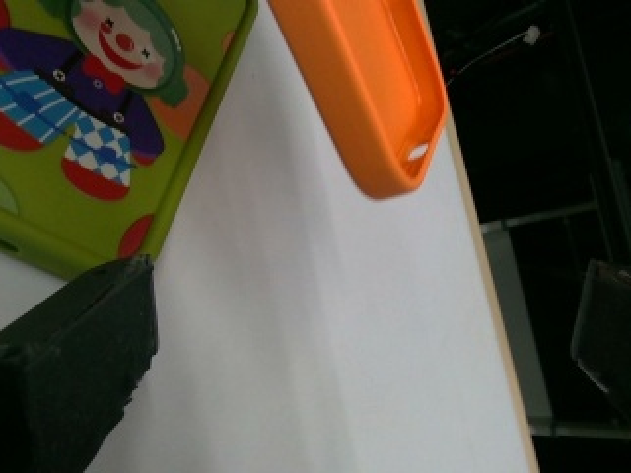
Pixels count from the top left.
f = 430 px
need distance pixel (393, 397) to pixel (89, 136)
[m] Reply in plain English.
Going straight from pixel (393, 397) to pixel (89, 136) covers 0.202 meters.
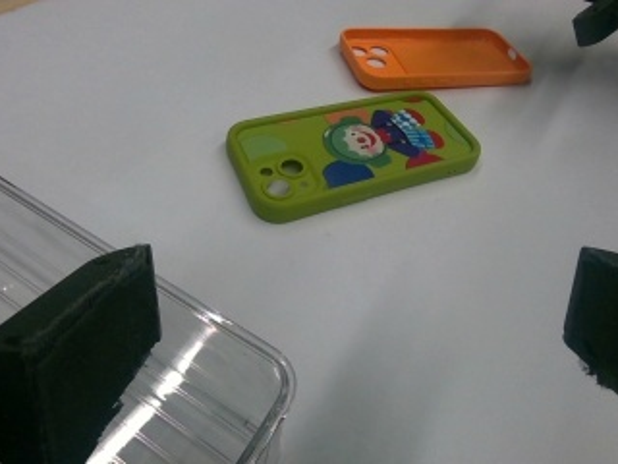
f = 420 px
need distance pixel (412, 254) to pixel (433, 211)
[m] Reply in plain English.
Going straight from pixel (412, 254) to pixel (433, 211) covers 0.036 meters.
